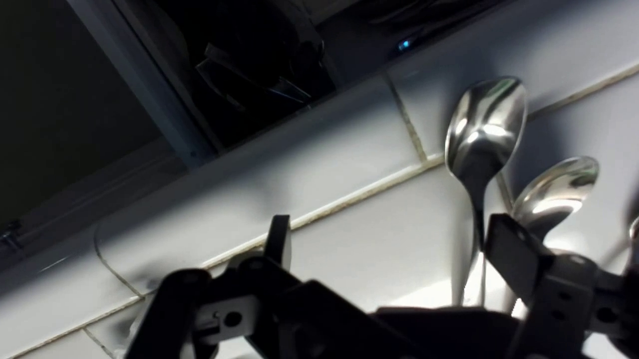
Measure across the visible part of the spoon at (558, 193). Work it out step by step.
Actual size ≈ 2.1 cm
Opposite edges: (541, 174), (574, 212)
Apparent size = √((574 - 541)² + (212 - 174)²) = 50 px
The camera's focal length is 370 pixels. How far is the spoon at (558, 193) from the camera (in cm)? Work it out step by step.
Distance from the camera = focal length × actual size / apparent size = 370 × 2.1 / 50 = 15.5 cm
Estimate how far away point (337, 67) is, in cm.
29.9
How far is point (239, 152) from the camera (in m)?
0.168
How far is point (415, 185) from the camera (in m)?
0.164
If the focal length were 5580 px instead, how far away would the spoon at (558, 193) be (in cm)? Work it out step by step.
Distance from the camera = focal length × actual size / apparent size = 5580 × 2.1 / 50 = 234.4 cm
